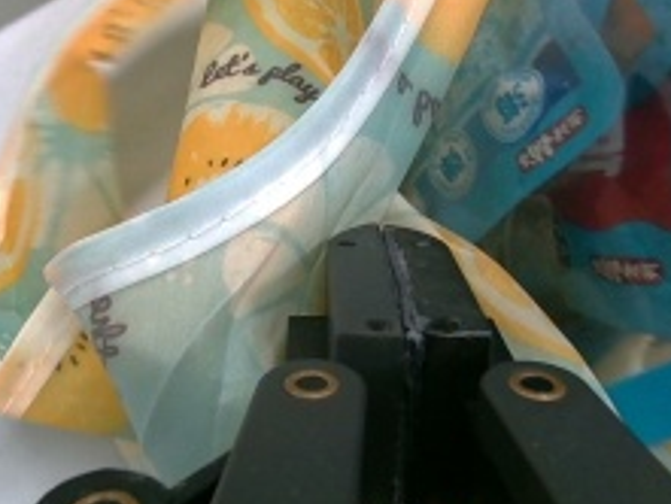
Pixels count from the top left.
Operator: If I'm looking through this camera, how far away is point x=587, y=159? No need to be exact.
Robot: 10cm
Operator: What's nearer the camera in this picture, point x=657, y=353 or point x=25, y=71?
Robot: point x=657, y=353
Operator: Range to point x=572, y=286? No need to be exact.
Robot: 11cm
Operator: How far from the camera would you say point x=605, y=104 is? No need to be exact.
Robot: 10cm
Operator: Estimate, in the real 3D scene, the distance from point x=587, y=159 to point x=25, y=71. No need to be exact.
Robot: 12cm
